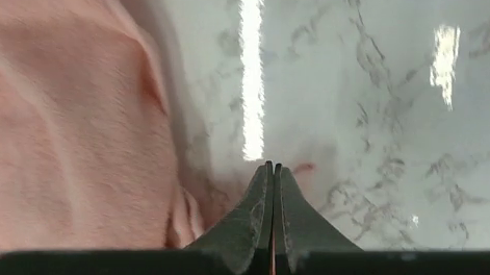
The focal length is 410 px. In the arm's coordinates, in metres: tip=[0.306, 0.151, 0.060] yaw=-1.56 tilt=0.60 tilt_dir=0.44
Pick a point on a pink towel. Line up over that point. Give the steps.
Pink towel: pixel (62, 161)
Spot straight below the gripper: (305, 127)
Offset right in the picture ≈ -0.101 m
Offset up in the picture ≈ -0.008 m
Picture right, in the arm's axes = (cos(yaw), sin(yaw)) = (cos(-1.56), sin(-1.56)) = (0.011, -1.000)
Picture up, in the arm's axes = (-sin(yaw), cos(yaw)) = (1.000, 0.011)
Move = offset right × picture right + offset up × picture up = -0.101 × (0.011, -1.000) + (-0.008) × (1.000, 0.011) = (-0.009, 0.101) m
New position = tip + move = (0.306, 0.151) + (-0.009, 0.101) = (0.297, 0.252) m
Distance to move = √((-0.009)² + 0.101²) = 0.101 m
Lined up before moving (within 0.02 m)? 0.101 ≥ 0.02, so no
